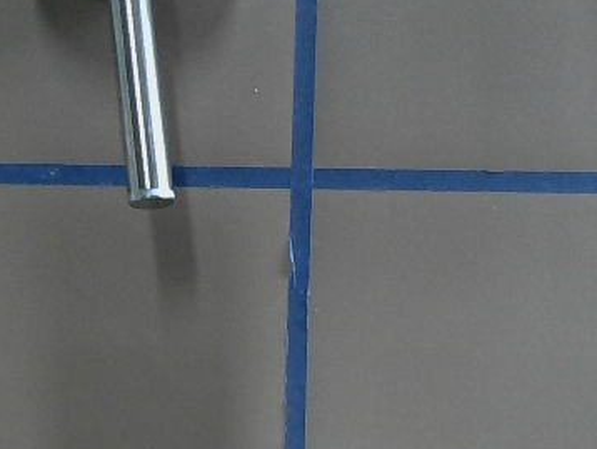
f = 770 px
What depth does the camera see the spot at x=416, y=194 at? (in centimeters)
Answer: 36.4
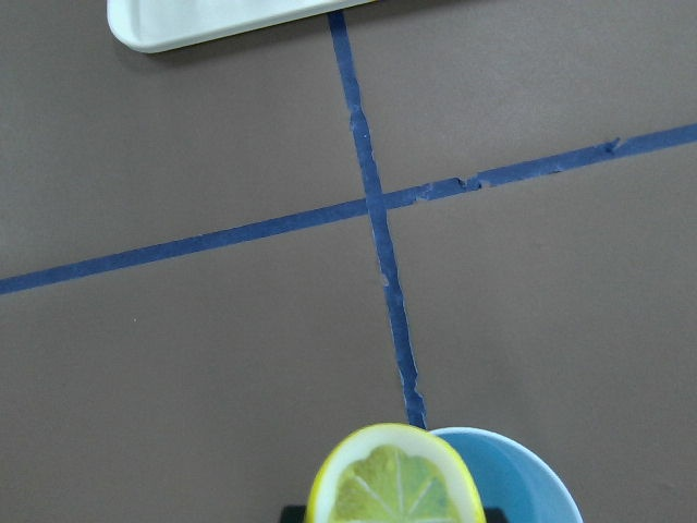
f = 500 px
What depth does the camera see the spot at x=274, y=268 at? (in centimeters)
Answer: 28.8
